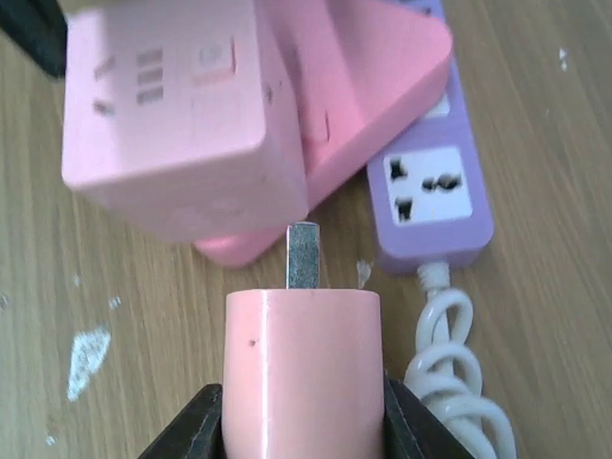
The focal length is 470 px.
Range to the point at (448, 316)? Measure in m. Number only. 0.216
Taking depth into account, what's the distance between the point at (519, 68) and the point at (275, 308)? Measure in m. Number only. 0.290
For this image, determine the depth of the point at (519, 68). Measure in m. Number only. 0.298
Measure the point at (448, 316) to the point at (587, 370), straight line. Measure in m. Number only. 0.086
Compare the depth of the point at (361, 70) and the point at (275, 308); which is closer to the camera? point at (275, 308)
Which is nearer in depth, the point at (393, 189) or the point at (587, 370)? point at (393, 189)
